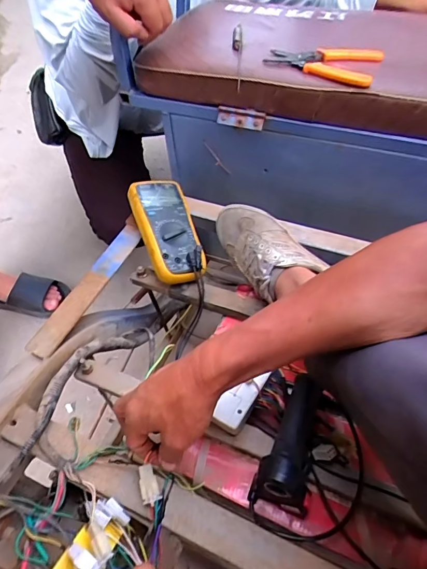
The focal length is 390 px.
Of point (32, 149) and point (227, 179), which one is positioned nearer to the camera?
point (227, 179)

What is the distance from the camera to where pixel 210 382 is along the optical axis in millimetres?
340

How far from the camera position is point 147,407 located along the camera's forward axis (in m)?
0.36

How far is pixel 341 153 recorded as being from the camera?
1.858 ft

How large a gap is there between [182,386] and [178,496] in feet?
0.46

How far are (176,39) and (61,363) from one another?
1.683 feet

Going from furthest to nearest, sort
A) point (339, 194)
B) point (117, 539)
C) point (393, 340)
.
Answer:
1. point (339, 194)
2. point (117, 539)
3. point (393, 340)

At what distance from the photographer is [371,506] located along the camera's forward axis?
416 millimetres

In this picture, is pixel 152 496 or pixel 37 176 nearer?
pixel 152 496

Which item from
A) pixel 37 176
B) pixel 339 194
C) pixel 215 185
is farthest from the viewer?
pixel 37 176

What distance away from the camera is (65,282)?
1098 millimetres

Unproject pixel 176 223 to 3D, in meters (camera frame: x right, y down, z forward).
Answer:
(-0.058, -0.095, 0.607)

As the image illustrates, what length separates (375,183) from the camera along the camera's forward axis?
0.58 metres

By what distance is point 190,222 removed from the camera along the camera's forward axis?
0.62 meters

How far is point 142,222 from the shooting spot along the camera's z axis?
1.942 feet

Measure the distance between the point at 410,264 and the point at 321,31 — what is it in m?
0.56

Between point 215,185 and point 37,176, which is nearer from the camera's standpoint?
point 215,185

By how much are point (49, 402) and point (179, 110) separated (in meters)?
0.47

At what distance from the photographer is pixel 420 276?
294 millimetres

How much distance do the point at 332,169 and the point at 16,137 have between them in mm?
1310

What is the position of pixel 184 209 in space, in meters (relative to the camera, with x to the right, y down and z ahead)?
(-0.047, -0.120, 0.626)

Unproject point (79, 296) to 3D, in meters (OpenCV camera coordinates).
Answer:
(-0.192, 0.017, 0.556)

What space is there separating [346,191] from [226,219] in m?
0.19
